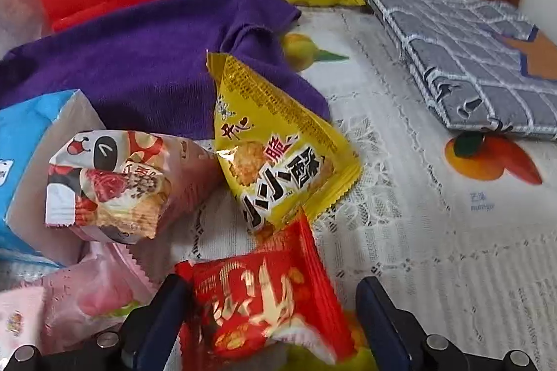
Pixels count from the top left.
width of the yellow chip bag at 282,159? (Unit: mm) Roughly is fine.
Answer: ~45 mm
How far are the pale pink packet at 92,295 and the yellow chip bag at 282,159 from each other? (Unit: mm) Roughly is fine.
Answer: ~94 mm
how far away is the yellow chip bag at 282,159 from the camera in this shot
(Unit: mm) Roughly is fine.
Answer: ~123 mm
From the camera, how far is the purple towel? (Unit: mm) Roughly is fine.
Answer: ~248 mm
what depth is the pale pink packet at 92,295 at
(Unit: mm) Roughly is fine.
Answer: ~101 mm
